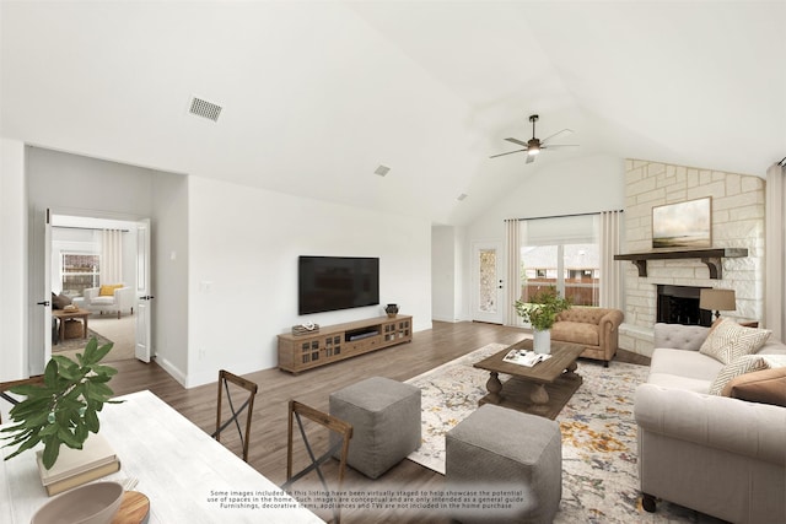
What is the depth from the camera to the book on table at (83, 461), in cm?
106.4
